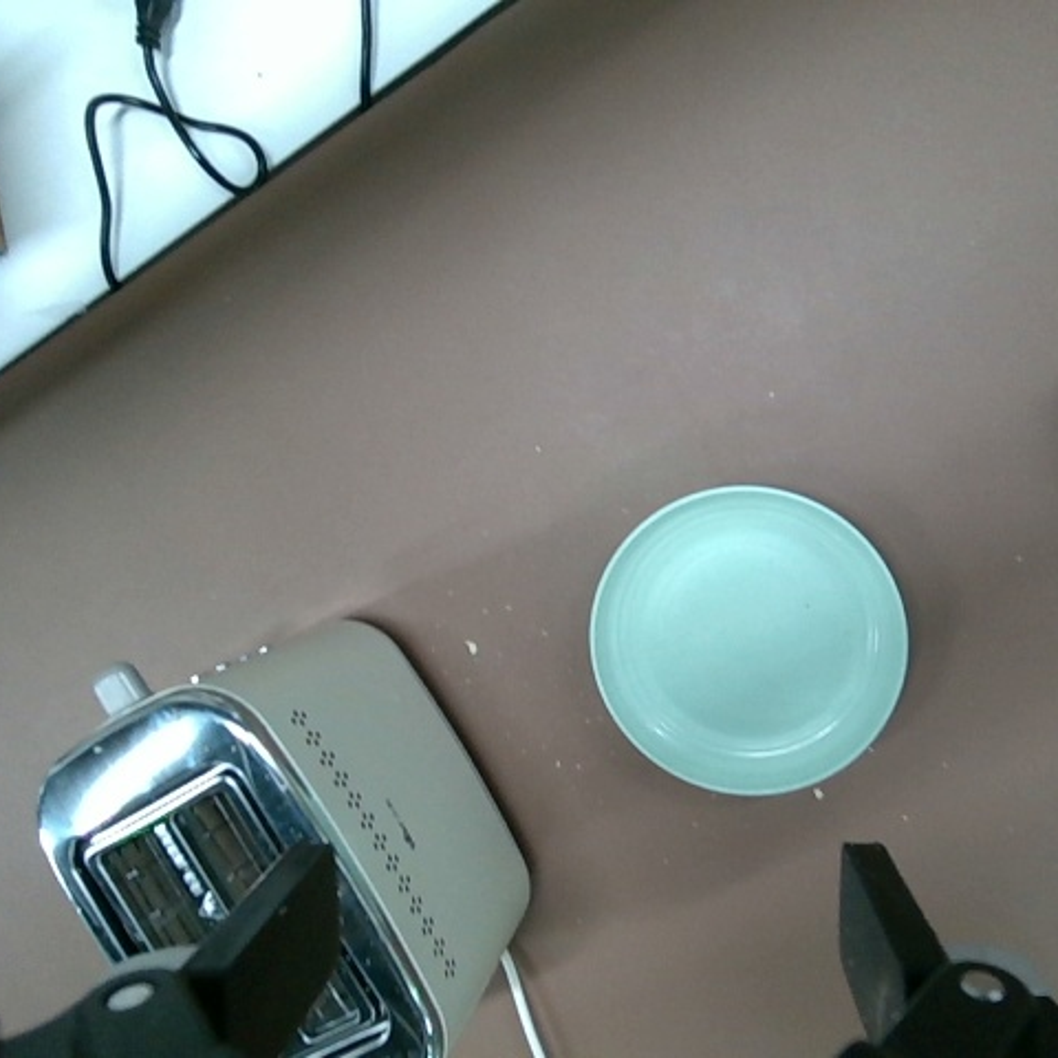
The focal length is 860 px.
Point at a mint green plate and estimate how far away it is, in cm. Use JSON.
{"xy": [750, 627], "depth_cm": 55.0}
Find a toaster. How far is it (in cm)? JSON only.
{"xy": [314, 739], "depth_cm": 45.5}
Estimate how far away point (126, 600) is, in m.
0.629
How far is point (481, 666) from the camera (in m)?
0.591
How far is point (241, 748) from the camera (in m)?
0.423
